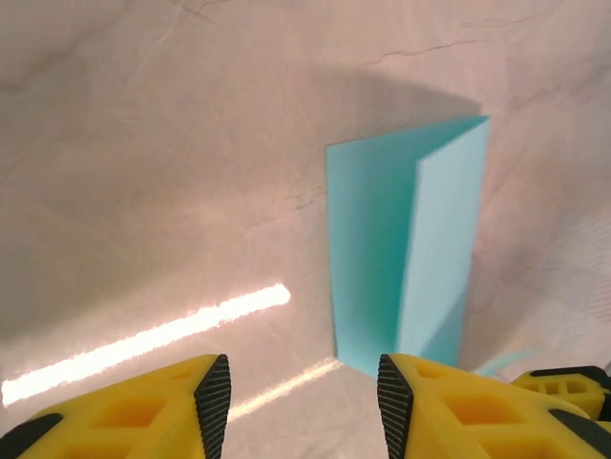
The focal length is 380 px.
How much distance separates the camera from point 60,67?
0.270 feet

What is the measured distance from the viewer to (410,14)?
0.443 ft

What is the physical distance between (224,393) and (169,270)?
40 mm

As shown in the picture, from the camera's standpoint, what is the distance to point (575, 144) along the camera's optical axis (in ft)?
0.816

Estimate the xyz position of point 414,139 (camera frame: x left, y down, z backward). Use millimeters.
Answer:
(-48, -38, -155)

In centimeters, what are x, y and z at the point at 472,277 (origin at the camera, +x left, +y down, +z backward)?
(-10.1, 2.8, -21.9)

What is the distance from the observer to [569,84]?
21.9cm

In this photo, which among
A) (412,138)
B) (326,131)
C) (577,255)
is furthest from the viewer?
(577,255)

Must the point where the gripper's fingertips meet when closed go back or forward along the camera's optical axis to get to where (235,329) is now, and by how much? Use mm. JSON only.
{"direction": "forward", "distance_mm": 38}

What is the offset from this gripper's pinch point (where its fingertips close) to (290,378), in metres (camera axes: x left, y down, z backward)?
(0.005, 0.025, -0.061)

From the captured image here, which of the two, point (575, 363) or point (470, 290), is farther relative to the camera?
point (575, 363)

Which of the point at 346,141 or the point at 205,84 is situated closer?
the point at 205,84

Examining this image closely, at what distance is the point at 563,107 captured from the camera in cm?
22.4

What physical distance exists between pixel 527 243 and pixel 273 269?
0.655 feet

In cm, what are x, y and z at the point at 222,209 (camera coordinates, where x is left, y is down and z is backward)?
(2.4, -0.6, -11.5)

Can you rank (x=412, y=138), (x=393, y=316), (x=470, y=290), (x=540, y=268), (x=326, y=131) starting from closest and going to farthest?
(x=326, y=131) → (x=412, y=138) → (x=393, y=316) → (x=470, y=290) → (x=540, y=268)

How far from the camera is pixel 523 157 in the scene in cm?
21.3

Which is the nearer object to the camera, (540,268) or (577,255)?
(540,268)

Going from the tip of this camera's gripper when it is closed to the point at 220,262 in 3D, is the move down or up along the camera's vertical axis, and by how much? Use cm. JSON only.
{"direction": "up", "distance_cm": 2.5}

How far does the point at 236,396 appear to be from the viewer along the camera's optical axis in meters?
0.140

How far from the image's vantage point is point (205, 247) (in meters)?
0.115

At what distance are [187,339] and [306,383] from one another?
0.064 metres

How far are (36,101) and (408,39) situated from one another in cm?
12.1

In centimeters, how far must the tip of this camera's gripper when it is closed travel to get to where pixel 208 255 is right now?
4.7

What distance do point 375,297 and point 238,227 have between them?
81 mm

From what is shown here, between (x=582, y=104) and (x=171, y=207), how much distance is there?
0.871 ft

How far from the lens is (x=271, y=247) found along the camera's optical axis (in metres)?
0.129
